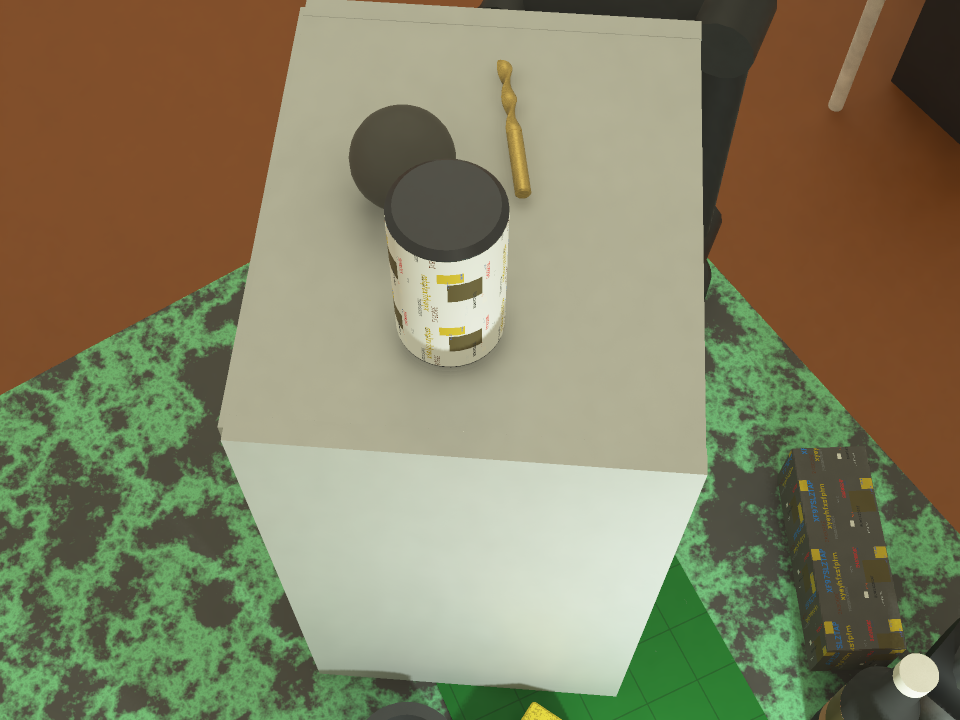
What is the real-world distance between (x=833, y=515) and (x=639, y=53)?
0.53 meters

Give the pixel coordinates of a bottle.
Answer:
[884,692]

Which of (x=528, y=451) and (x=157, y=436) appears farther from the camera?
(x=157, y=436)

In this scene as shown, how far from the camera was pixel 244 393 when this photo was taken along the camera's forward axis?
729 millimetres

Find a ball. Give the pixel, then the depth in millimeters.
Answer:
(395, 147), 737 millimeters

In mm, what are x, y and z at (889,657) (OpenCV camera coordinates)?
(377, 274, 1139)

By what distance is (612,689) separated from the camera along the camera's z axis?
1.14 metres

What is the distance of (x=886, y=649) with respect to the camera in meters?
1.11

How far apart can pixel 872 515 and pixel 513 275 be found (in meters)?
0.57

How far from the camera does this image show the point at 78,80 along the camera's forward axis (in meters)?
2.39

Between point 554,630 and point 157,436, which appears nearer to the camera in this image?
point 554,630

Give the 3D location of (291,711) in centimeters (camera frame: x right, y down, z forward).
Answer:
(-17.6, 32.8, 115.4)

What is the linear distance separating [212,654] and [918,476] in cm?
126.6

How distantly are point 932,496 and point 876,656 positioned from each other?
0.92 meters

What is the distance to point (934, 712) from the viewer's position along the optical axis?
3.498 ft

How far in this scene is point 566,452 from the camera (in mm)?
711

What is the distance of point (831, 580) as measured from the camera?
114.4 cm

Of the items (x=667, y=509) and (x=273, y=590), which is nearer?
(x=667, y=509)

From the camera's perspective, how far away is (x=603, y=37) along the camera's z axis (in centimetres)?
86.4
